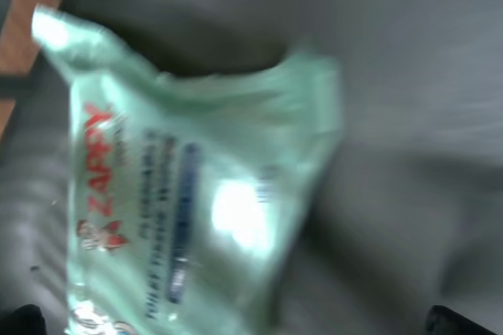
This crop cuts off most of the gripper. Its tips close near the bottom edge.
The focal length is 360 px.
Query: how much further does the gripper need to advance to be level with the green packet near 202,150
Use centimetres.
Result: 1.3
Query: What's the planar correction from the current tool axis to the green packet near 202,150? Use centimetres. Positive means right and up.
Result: (-0.5, 4.4)
